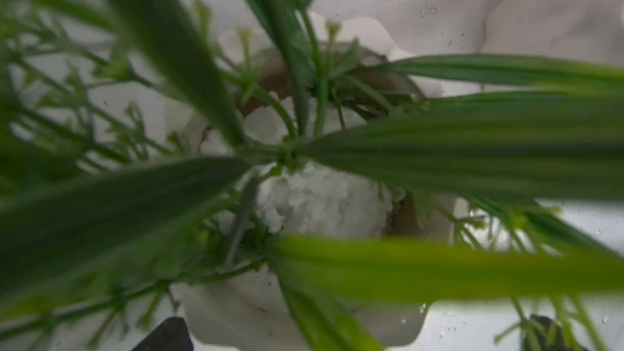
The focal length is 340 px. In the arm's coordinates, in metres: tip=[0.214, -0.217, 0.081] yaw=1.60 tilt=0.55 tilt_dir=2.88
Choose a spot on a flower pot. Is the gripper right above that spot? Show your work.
Flower pot: at (574, 13)
Spot straight below the gripper: (322, 259)
Error right in the picture ≈ 0.083 m
Error up in the picture ≈ 0.093 m
Picture right, in the arm's axes = (cos(yaw), sin(yaw)) = (cos(1.60), sin(1.60)) = (-0.029, 1.000)
Picture up, in the arm's axes = (-sin(yaw), cos(yaw)) = (-1.000, -0.029)
Move = error right × picture right + error up × picture up = 0.083 × (-0.029, 1.000) + 0.093 × (-1.000, -0.029) = (-0.095, 0.080) m
Target = tip + move = (0.214, -0.217) + (-0.095, 0.080) = (0.119, -0.137) m
Length of the move = √((-0.095)² + 0.080²) = 0.124 m
Lined up (within 0.02 m)? 0.124 ≥ 0.02, so no
